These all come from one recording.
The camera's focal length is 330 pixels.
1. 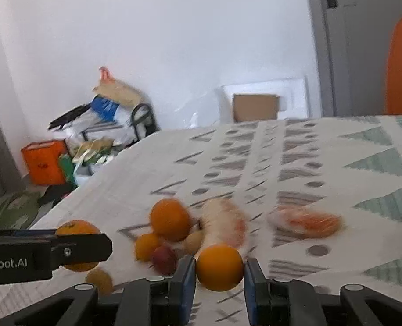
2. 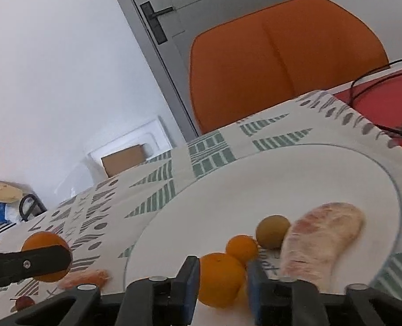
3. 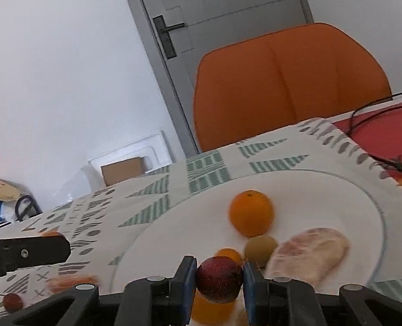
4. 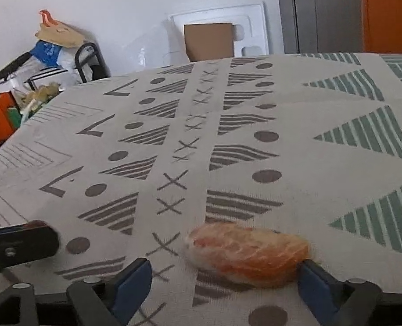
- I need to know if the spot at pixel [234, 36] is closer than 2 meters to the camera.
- Yes.
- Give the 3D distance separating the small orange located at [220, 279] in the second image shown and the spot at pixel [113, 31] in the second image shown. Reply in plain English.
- I'd say 1.630 meters.
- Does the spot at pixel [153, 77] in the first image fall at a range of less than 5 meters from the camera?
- Yes.
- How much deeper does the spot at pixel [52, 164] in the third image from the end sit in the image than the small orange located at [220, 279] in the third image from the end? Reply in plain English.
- The spot at pixel [52, 164] in the third image from the end is farther by 1.617 meters.
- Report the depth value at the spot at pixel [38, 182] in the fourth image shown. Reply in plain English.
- The depth is 0.281 meters.
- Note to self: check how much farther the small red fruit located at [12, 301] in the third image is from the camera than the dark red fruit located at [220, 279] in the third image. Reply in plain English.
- It's 0.181 meters farther away.
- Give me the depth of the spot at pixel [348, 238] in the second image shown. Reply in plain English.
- Estimated at 0.200 meters.
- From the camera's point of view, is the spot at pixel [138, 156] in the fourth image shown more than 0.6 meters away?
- No.
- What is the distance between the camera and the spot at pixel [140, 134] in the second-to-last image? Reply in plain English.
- Roughly 1.768 meters from the viewpoint.
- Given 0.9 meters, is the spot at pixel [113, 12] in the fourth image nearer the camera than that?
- No.
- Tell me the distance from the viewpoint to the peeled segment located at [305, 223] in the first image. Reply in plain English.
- That's 0.265 meters.
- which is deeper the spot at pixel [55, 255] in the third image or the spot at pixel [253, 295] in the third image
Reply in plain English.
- The spot at pixel [55, 255] in the third image is deeper.
